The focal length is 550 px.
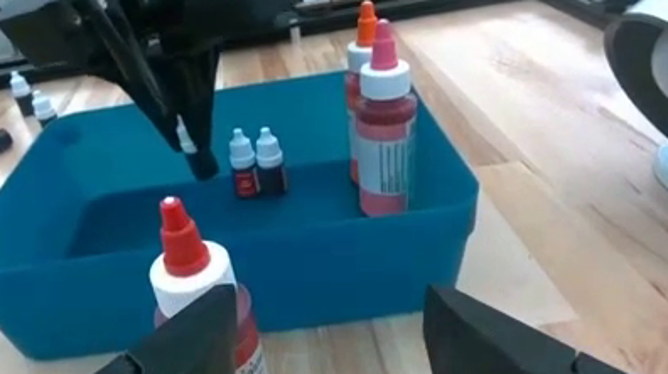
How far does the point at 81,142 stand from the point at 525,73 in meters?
0.398

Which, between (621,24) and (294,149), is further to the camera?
(294,149)

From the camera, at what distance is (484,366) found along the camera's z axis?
0.273 ft

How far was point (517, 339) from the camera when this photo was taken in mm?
82

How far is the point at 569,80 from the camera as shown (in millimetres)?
515

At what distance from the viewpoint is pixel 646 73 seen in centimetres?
33.6

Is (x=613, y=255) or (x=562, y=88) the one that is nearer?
(x=613, y=255)

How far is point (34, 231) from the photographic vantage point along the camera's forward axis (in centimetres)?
31.5

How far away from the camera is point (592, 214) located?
13.56 inches

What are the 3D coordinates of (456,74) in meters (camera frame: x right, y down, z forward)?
(0.116, -0.108, 0.550)

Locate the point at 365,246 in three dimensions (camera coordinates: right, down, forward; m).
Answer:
(0.013, 0.027, 0.247)

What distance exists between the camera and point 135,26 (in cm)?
28.8

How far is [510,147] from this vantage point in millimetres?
422

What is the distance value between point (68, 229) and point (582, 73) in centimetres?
45.6

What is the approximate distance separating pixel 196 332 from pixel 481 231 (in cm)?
27.9

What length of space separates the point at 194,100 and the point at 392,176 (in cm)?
12.8

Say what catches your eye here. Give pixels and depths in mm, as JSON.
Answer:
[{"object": "white cap", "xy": [189, 283], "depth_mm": 165}]

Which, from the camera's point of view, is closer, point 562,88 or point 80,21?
point 80,21
